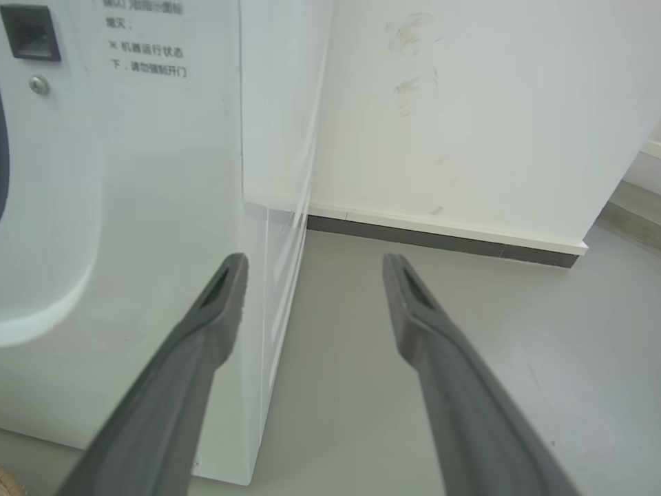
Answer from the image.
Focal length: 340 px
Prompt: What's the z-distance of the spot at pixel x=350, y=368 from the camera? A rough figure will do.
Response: ~23 inches

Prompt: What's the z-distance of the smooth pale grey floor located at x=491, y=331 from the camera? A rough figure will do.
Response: ~27 inches

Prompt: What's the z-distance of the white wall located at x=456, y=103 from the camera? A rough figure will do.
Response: ~27 inches

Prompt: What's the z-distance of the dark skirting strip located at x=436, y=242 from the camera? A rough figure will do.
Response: ~34 inches

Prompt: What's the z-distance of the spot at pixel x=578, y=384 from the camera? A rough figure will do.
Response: ~24 inches

